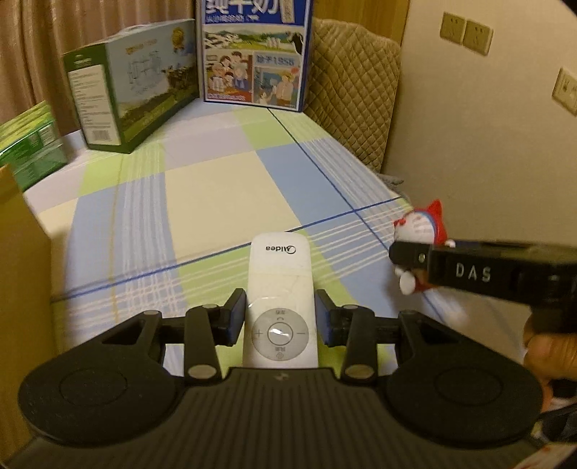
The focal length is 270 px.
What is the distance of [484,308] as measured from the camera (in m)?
0.24

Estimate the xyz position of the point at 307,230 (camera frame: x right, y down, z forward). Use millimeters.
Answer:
(29, 2, 305)

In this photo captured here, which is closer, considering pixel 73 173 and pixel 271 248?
pixel 271 248

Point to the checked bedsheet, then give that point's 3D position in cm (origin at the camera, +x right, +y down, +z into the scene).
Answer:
[202, 202], at (-9.9, -3.3, 32.5)

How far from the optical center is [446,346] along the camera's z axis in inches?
2.44

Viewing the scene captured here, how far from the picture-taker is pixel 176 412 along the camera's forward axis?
4.4 centimetres

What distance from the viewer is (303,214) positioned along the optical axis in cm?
32.2

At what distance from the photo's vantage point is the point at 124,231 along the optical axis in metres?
0.28

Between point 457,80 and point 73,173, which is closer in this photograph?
point 73,173

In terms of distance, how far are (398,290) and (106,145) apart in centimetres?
49.7

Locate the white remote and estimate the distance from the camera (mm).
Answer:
(280,289), 153 mm

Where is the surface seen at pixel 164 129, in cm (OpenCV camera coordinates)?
(-22.4, -19.1, 45.6)

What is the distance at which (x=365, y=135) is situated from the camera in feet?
2.53

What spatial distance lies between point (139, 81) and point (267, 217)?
12.78 inches

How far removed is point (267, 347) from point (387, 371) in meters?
0.13

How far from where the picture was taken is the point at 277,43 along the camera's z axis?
1.387 feet

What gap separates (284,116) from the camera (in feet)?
1.67

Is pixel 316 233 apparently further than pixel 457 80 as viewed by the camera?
No

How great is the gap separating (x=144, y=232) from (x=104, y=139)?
23.9 centimetres
